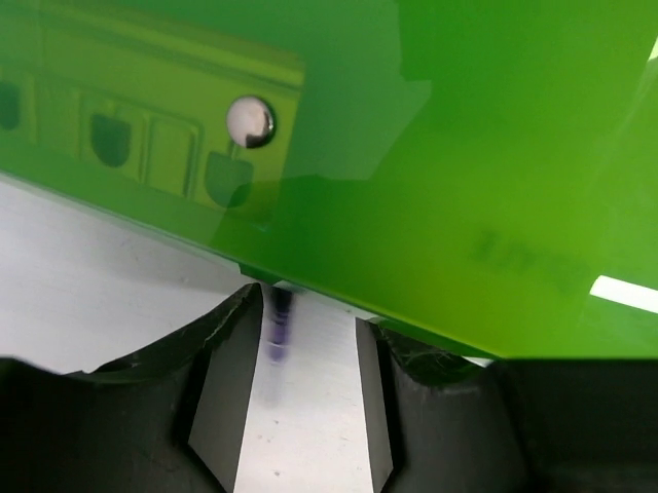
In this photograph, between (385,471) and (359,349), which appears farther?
(359,349)

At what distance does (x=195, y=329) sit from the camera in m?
0.099

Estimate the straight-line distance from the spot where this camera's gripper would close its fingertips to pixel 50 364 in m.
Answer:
0.125

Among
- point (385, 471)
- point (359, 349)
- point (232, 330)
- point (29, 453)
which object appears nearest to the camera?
point (29, 453)

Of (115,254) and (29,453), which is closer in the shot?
(29,453)

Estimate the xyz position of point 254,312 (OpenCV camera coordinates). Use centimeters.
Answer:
(-2.3, 2.2, 13.9)

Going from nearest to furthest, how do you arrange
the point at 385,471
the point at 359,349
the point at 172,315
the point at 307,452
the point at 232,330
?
the point at 385,471 < the point at 232,330 < the point at 359,349 < the point at 172,315 < the point at 307,452

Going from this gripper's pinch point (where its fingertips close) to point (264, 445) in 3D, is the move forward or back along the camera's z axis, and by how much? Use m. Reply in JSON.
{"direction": "forward", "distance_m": 0.052}

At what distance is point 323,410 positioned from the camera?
185 mm

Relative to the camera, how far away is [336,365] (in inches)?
6.64

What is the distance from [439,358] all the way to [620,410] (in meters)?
0.050

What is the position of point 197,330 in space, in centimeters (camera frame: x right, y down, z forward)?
(-3.0, 2.0, 9.9)

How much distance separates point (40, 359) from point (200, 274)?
9.6 cm

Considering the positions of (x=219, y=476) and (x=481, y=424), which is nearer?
(x=481, y=424)

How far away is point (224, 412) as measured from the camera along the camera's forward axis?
0.330 feet

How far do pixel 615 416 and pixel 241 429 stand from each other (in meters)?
0.107

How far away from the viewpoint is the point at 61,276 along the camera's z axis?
15.3 cm

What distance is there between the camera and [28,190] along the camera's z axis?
13.4cm

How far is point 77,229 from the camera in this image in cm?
14.1

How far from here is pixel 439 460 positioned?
0.056 meters

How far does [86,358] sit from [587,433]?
0.194m

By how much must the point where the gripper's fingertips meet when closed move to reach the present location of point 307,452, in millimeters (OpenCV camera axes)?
(-1, 86, 54)

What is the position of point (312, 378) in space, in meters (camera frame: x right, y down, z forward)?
(-0.004, 0.055, 0.174)

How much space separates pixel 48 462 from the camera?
43 millimetres

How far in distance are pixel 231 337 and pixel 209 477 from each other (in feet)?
0.107

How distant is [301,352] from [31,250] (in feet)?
0.358

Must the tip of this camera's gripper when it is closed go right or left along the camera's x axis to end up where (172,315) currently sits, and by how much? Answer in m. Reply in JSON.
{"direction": "left", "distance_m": 0.054}
